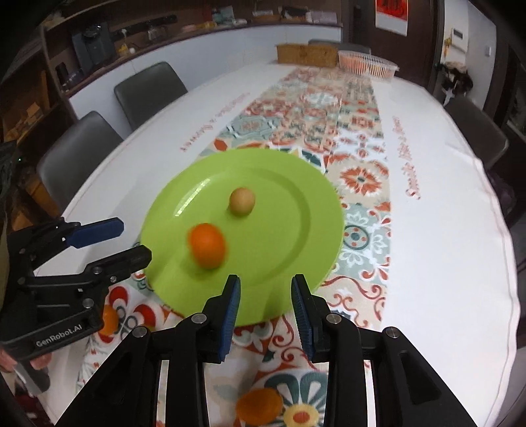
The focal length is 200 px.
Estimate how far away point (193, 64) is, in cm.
96.7
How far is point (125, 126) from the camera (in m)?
0.745
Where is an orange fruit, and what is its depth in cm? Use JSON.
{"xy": [207, 243], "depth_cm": 16.2}
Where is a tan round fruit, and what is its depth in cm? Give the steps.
Location: (242, 203)
Endpoints: (242, 187), (242, 216)
Size in the image = 216 - 187 = 29 px
Physical size ≈ 3.0 cm
Depth = focal length × physical size / size in the image = 200 × 3.0 / 29 = 20.7 cm
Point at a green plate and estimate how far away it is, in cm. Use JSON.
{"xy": [293, 230], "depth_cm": 20.5}
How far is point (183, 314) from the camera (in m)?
0.150
